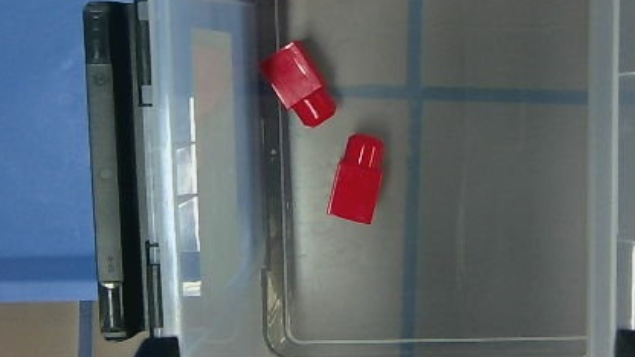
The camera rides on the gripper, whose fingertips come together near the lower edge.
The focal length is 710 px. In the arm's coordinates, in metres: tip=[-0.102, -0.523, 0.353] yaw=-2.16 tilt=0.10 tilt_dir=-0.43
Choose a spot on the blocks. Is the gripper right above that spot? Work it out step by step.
Blocks: pixel (357, 177)
Where the gripper would land: (369, 175)
Offset right in the image ≈ -0.007 m
Offset up in the image ≈ -0.001 m
Image right, in the arm's axes = (cos(yaw), sin(yaw)) = (cos(-2.16), sin(-2.16)) = (-0.556, -0.831)
Image up, in the arm's axes = (-sin(yaw), cos(yaw)) = (0.831, -0.556)
Move = offset right × image right + offset up × image up = -0.007 × (-0.556, -0.831) + (-0.001) × (0.831, -0.556) = (0.003, 0.006) m
Target = tip + move = (-0.102, -0.523) + (0.003, 0.006) = (-0.099, -0.517) m
Distance to move = √(0.003² + 0.006²) = 0.007 m
Lined up (within 0.02 m)? 0.007 < 0.02, so yes
